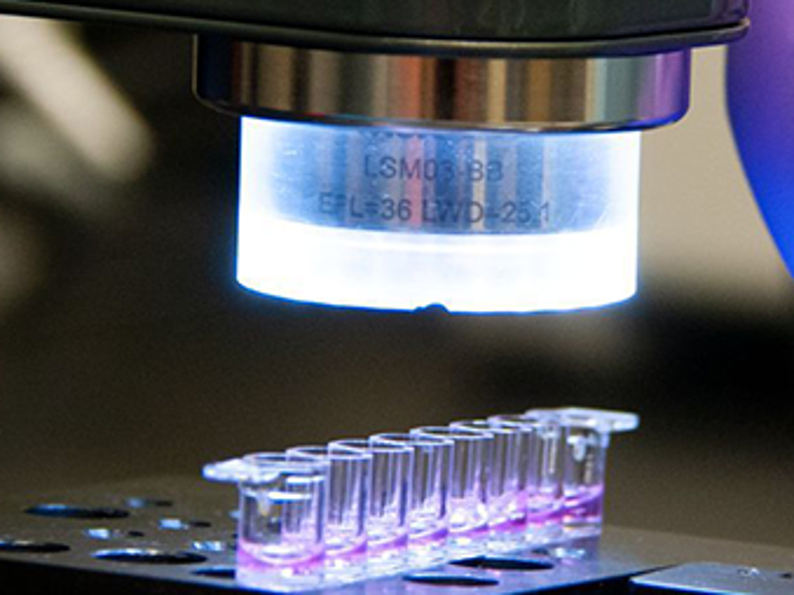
**I'd like the real length of the illuminated lens barrel, please.
(A) 3.4 centimetres (B) 15.9 centimetres (C) 7.4 centimetres (D) 34.4 centimetres**
A

**How long is the silver metal cylinder near (443, 90) please?
(A) 4.1 centimetres (B) 7.6 centimetres**
A

